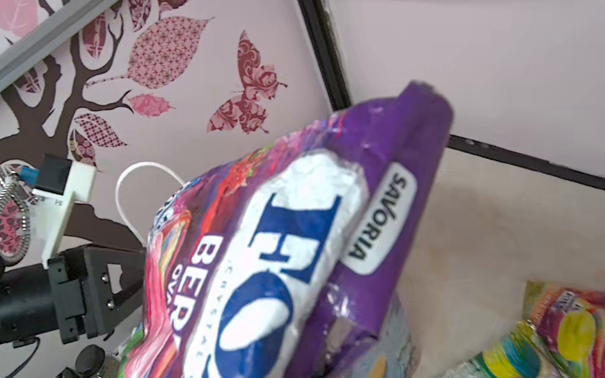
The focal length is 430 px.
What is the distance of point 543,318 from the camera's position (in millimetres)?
514

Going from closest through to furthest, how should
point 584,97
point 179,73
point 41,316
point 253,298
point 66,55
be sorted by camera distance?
point 253,298
point 41,316
point 66,55
point 584,97
point 179,73

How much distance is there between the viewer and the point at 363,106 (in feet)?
0.373

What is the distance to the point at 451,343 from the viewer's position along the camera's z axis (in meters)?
0.552

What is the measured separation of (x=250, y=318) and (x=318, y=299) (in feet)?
0.050

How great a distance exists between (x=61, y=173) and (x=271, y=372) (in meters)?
0.338

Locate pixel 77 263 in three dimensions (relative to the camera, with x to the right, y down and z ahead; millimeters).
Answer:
(-191, 59, 334)

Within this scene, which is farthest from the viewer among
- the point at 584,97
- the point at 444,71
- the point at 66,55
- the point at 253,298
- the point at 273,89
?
the point at 273,89

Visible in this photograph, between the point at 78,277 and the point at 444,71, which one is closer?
the point at 78,277

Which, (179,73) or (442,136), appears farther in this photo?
(179,73)

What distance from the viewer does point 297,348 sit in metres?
0.090

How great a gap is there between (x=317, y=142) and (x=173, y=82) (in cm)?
64.6

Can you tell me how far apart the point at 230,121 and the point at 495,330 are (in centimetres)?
51.7

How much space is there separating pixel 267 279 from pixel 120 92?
0.638 m

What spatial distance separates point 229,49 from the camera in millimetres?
752

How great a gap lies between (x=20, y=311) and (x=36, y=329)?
0.021 m

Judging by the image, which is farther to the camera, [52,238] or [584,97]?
[584,97]

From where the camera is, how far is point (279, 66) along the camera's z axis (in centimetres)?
83.6

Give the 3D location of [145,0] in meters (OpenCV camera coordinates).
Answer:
(-0.240, -0.267, 0.628)

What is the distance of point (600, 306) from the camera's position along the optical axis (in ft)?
1.641

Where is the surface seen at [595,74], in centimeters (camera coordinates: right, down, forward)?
(35.3, -13.1, 61.1)

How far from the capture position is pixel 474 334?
553mm

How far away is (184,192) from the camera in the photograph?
0.146 meters
